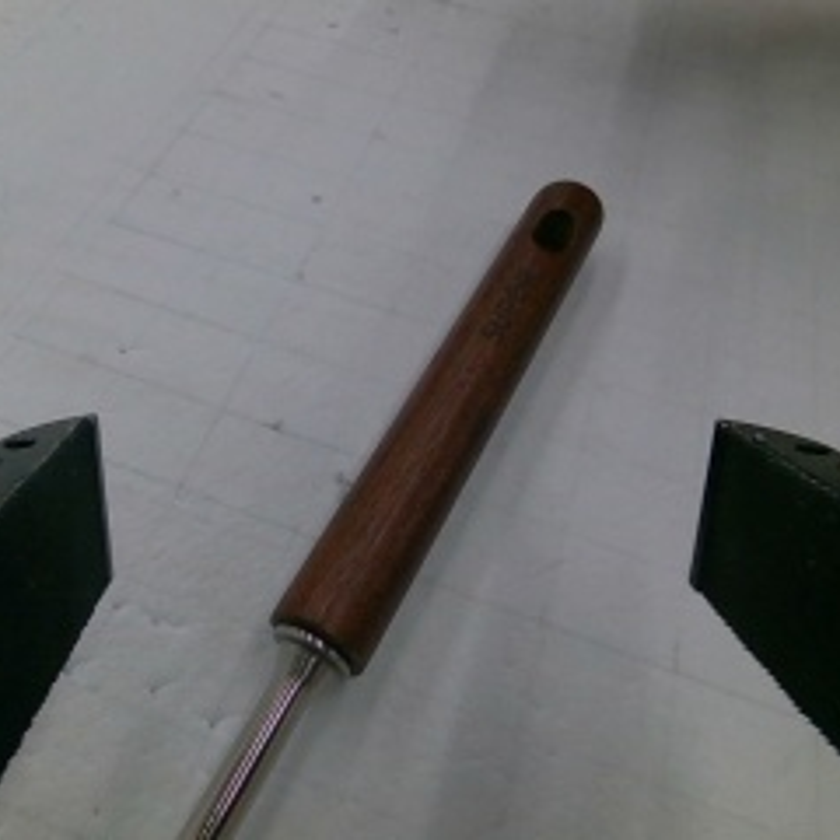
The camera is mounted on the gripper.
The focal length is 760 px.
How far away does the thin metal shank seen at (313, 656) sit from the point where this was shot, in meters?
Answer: about 0.128 meters
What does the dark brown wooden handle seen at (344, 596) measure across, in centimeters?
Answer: about 1.7 centimeters
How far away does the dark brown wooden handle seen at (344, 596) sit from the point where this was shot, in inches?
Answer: about 4.7 inches
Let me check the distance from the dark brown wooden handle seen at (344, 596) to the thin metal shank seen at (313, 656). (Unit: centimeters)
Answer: about 1.6 centimeters
